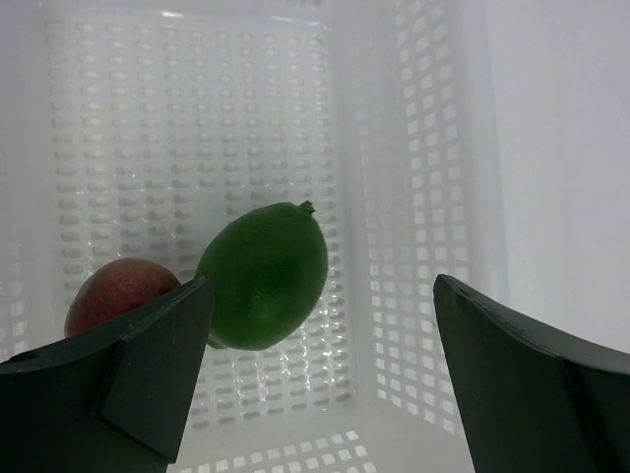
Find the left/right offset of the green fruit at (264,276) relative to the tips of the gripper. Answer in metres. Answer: left: 0.027 m
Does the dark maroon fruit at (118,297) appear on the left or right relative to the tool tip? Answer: left
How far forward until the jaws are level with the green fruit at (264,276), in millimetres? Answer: 20 mm
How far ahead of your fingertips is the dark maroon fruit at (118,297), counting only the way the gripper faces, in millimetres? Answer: 13 mm
